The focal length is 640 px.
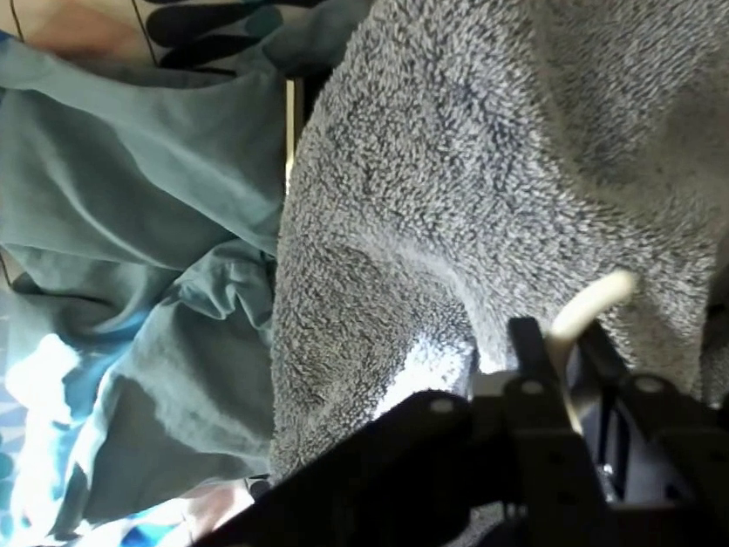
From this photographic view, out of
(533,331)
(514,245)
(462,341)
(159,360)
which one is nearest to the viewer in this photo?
(533,331)

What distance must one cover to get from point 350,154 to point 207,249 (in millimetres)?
121

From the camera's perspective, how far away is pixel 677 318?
0.651 feet

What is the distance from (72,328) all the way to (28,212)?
66mm

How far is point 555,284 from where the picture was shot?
200 millimetres

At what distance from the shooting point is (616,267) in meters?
0.193

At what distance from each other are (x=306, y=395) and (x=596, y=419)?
177mm

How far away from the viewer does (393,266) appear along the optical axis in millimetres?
243

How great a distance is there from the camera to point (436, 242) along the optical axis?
0.212 m

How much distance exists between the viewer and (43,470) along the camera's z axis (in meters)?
0.369

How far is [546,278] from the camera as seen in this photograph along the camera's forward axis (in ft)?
0.658

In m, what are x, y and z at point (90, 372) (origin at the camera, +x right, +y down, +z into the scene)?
(-0.134, 0.049, 0.337)

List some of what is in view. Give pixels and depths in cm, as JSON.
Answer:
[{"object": "teal cloth", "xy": [141, 195], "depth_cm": 29.9}, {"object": "towel", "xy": [491, 134], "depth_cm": 19.4}]

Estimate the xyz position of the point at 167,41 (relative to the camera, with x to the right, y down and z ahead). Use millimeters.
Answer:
(-77, -93, 268)

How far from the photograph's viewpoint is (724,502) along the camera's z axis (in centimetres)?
8.2

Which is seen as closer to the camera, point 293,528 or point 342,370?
point 293,528

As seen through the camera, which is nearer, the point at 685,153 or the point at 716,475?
the point at 716,475

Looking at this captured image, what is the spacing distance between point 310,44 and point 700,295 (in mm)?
181
